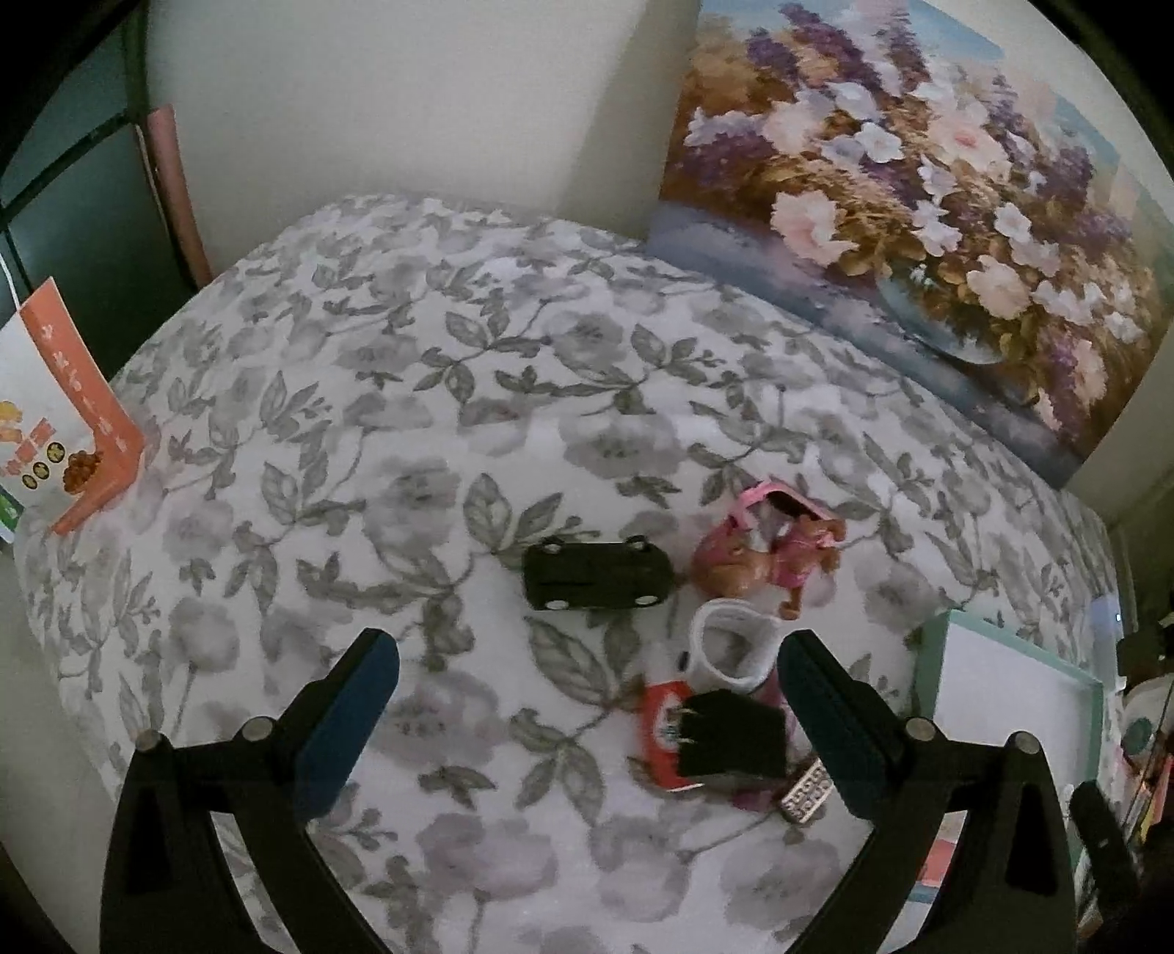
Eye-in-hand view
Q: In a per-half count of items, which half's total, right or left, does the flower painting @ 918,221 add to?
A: right
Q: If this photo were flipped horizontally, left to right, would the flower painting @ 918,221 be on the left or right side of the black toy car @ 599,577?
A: left
